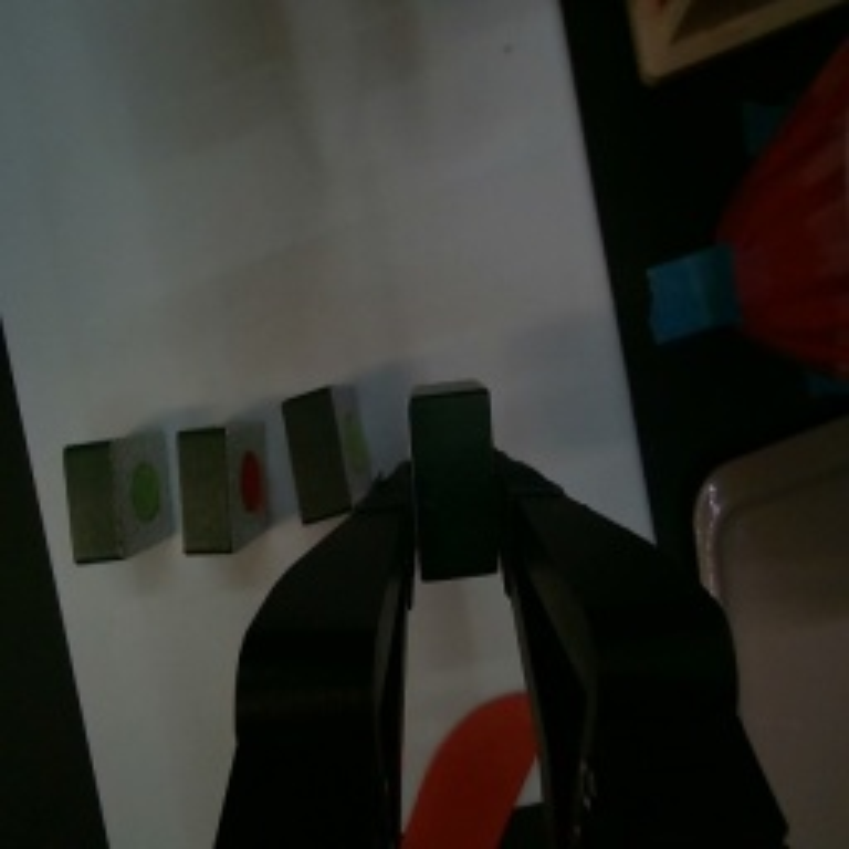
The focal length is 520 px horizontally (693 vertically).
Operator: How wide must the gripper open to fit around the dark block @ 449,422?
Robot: About 0.7in
